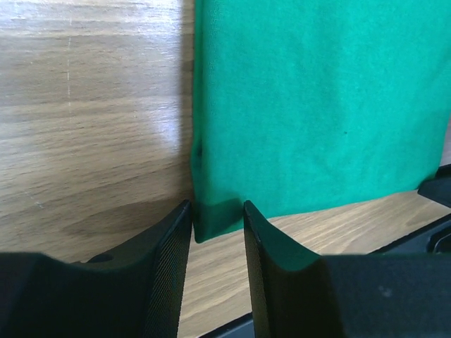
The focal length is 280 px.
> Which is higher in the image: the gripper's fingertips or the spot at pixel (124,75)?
the spot at pixel (124,75)
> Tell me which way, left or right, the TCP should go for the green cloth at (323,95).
right
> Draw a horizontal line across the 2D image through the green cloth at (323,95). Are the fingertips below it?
yes
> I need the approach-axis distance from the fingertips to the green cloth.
5.7 centimeters
